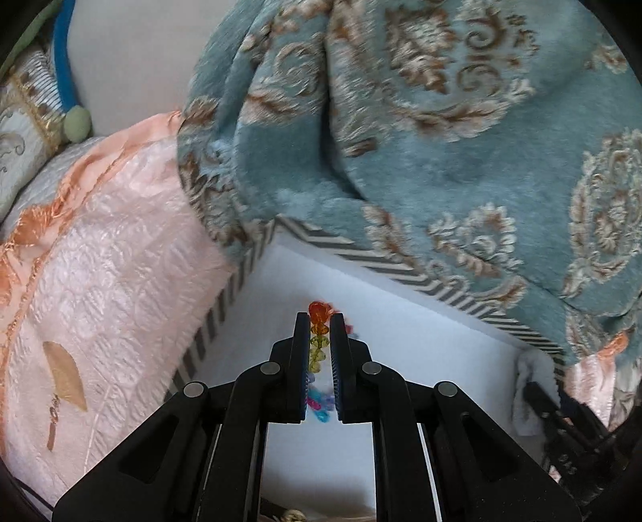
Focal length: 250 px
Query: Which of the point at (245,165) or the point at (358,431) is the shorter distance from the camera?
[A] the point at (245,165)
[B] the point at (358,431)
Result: B
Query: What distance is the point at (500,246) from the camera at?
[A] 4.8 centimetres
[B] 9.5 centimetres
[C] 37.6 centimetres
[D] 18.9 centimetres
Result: D
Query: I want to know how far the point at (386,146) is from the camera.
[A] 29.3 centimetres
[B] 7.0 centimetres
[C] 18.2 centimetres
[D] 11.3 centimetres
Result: C
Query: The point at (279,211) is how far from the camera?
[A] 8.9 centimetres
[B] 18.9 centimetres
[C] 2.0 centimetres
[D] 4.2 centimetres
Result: B
